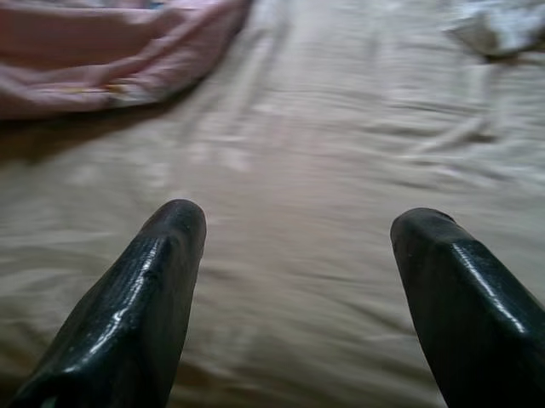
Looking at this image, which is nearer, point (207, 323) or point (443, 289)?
point (443, 289)

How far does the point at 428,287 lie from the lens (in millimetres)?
80

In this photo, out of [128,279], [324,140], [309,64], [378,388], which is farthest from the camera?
[309,64]

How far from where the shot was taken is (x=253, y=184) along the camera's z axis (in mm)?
383

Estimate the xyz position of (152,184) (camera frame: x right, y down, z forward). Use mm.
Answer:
(-132, -19, 374)

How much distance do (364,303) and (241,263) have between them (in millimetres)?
120

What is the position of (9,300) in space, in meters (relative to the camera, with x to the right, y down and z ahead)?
(-0.229, 0.085, 0.298)

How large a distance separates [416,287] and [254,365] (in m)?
0.24

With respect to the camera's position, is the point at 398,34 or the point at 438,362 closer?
the point at 438,362

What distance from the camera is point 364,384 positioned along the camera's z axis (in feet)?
0.95

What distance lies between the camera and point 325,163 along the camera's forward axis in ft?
1.34

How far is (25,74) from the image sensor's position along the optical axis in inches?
16.10

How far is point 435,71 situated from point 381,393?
0.46 meters

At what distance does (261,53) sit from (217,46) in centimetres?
6.9

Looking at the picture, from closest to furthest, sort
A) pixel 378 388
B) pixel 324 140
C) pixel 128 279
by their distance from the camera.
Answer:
pixel 128 279
pixel 378 388
pixel 324 140

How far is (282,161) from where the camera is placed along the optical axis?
1.331 feet

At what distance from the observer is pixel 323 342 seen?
0.974ft

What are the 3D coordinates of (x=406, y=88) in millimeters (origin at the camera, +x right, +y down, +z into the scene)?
(193, -165, 498)

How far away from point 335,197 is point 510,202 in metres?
0.20

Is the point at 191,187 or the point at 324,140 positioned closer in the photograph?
the point at 191,187

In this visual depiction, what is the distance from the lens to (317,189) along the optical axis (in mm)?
384

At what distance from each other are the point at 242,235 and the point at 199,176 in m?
0.09

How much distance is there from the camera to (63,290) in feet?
1.00
